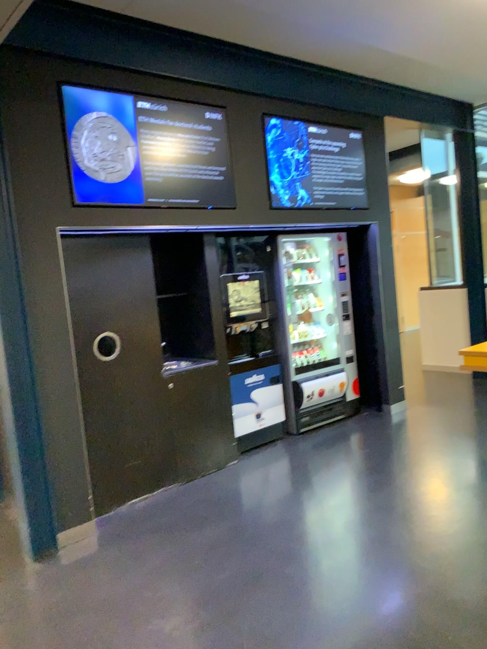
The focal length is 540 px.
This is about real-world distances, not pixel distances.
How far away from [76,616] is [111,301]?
6.18 feet

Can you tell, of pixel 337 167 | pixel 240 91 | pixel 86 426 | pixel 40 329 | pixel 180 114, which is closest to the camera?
pixel 40 329

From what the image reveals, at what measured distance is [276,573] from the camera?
2.66 metres

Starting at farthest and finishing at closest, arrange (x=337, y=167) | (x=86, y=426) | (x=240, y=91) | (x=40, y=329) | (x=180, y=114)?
(x=337, y=167) → (x=240, y=91) → (x=180, y=114) → (x=86, y=426) → (x=40, y=329)

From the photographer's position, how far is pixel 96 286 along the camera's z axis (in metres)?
3.56

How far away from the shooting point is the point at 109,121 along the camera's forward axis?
3.40 metres

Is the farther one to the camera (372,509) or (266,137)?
(266,137)

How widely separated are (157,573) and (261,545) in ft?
1.88

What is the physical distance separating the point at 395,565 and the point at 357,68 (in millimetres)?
3803

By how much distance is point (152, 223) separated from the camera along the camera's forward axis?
3.59 meters

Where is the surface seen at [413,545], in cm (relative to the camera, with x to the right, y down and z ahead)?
(88, 118, 278)

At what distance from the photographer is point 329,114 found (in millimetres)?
4684

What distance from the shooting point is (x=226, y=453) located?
4285mm

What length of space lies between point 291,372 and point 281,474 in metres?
1.15

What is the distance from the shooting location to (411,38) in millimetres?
3816

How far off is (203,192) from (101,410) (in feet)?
5.51

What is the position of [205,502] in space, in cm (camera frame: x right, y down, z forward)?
(-25, 124, 362)

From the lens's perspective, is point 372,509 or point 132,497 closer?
point 372,509

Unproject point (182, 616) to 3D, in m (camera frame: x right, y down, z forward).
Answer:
(-0.27, 1.33, 2.40)

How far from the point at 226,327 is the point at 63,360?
1.47 meters

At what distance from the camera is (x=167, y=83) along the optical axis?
3.68 meters

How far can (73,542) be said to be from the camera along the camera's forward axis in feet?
10.3

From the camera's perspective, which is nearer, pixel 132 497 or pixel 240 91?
pixel 132 497
